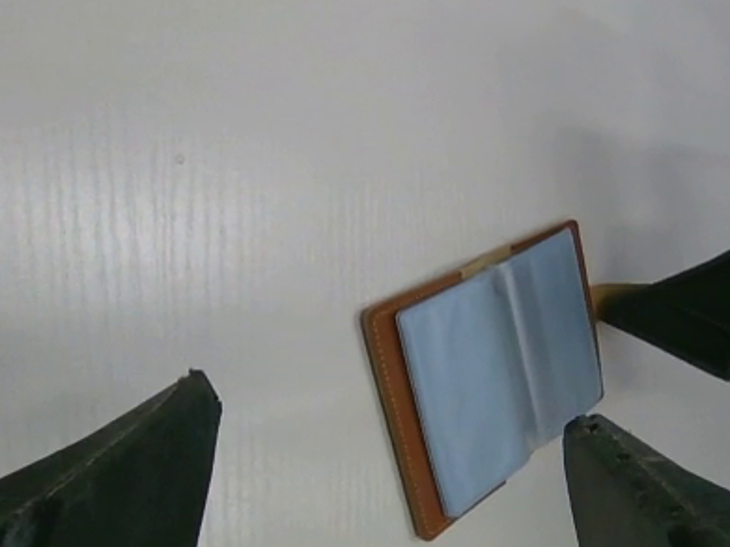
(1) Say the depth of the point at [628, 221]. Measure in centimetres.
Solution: Roughly 43 cm.
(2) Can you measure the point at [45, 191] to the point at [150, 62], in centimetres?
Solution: Roughly 5 cm.
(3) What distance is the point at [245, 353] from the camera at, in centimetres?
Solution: Roughly 25 cm.
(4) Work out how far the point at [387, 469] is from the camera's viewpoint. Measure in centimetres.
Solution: Roughly 29 cm.
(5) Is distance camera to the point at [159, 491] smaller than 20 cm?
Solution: Yes.
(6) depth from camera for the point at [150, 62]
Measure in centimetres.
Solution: Roughly 24 cm.
